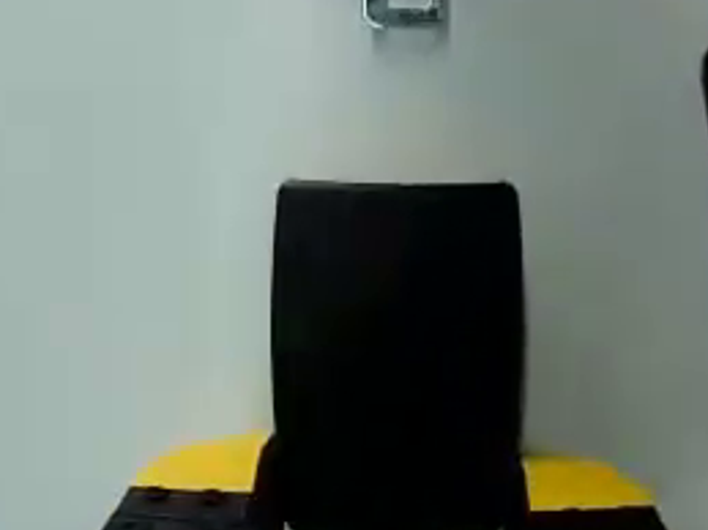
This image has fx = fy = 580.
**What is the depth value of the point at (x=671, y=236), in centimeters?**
Around 13.6 cm.

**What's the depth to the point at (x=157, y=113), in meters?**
The depth is 0.144 m.

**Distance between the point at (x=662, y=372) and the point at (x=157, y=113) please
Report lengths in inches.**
approx 5.8 in

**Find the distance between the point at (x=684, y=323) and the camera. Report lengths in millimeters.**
I'd say 131 mm.

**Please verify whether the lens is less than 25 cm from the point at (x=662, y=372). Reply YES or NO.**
YES.

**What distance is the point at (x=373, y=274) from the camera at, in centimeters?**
Approximately 10.5 cm.

